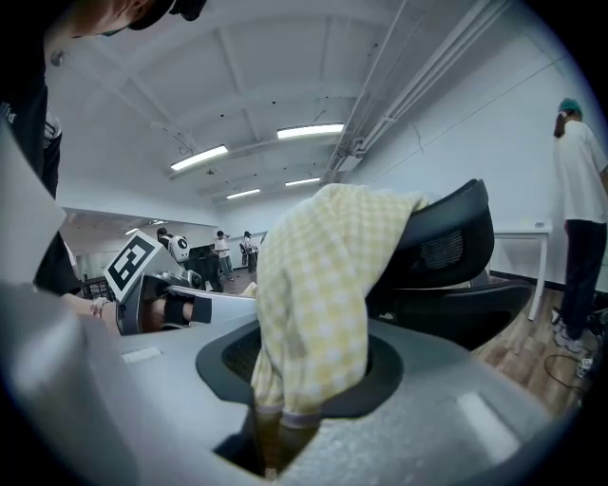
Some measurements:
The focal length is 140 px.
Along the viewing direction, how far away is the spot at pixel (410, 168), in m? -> Close to 2.16 m.
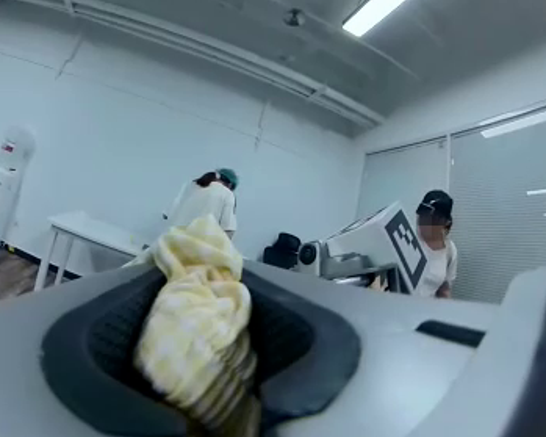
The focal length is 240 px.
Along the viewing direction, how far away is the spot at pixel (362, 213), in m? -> Close to 2.87 m.
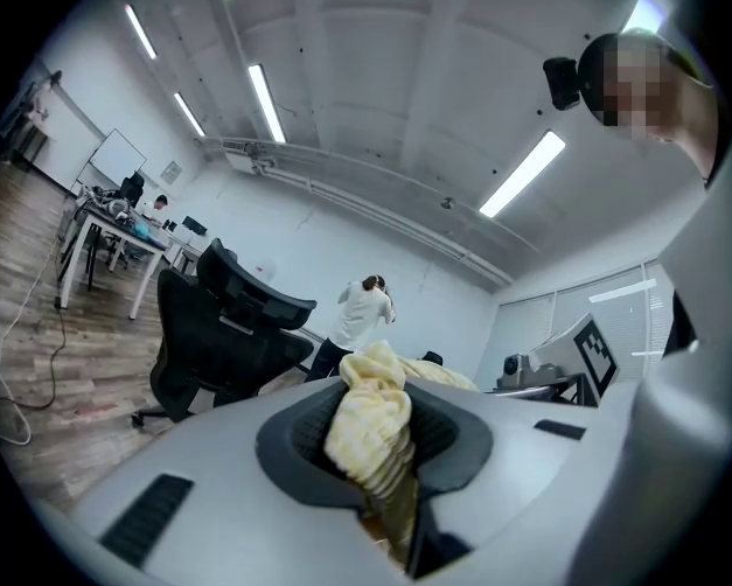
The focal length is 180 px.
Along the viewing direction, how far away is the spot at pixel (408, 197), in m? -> Close to 2.89 m.
